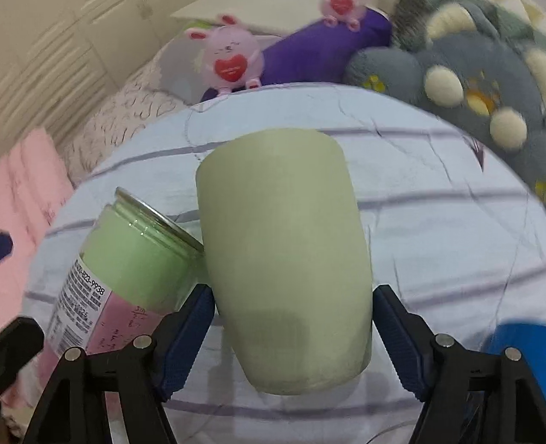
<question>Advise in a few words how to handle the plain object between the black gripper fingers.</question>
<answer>Grip its sides gently and evenly.</answer>
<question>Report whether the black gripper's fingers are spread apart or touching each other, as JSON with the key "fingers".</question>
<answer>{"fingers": "spread apart"}</answer>
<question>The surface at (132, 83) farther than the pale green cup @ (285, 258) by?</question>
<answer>Roughly 955 mm.</answer>
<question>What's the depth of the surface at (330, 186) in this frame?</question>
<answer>Roughly 101 mm.</answer>
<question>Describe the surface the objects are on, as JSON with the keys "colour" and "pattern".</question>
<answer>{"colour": "whitish", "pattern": "grey stripes"}</answer>
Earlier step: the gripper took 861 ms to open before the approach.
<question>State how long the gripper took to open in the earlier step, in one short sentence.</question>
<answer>The gripper took 861 ms to open.</answer>
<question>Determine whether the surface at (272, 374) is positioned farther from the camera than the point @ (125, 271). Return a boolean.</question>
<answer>False</answer>
